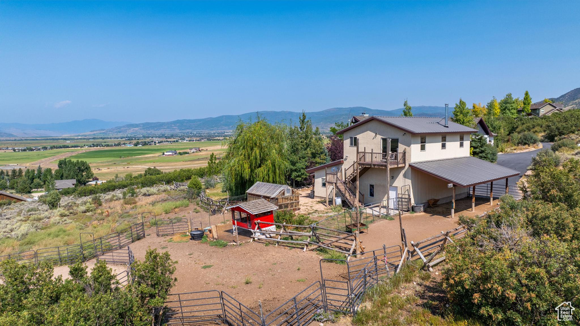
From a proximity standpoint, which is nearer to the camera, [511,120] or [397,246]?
[397,246]

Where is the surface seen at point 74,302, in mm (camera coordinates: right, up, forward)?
(-5210, -3375, 7652)

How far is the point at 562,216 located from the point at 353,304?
27.8ft

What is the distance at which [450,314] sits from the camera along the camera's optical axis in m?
9.38

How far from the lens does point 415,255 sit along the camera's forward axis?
15.1m

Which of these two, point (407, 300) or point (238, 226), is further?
point (238, 226)

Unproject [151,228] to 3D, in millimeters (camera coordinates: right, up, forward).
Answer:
(-11033, -5257, 25219)

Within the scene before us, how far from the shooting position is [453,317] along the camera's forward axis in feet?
30.5

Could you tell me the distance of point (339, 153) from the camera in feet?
129

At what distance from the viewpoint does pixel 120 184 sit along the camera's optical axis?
172 feet

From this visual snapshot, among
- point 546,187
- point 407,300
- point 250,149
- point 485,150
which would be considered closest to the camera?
point 407,300

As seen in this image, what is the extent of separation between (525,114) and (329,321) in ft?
298

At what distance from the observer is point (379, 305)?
10.5m

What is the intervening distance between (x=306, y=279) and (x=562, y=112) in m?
69.8

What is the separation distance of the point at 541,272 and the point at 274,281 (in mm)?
9394

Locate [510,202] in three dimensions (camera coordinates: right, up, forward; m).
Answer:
(10.98, -1.99, 15.80)

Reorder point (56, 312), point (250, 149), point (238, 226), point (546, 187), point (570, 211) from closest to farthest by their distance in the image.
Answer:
point (56, 312), point (570, 211), point (546, 187), point (238, 226), point (250, 149)

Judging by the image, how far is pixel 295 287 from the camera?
12945 millimetres

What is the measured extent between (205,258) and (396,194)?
15092 millimetres

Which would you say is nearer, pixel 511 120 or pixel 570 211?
pixel 570 211

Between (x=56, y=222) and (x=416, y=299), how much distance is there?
34.5 metres

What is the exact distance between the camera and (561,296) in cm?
775

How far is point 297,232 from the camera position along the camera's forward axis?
18.2 metres
